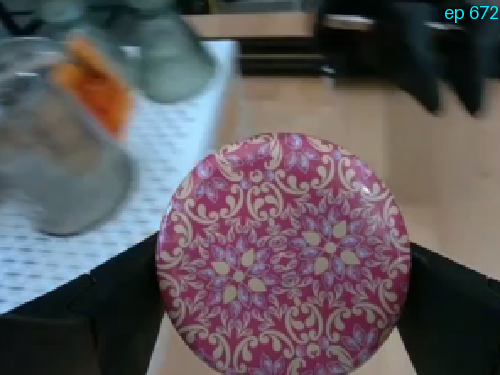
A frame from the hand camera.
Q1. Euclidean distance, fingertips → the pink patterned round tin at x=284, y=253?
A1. ~2.6 cm.

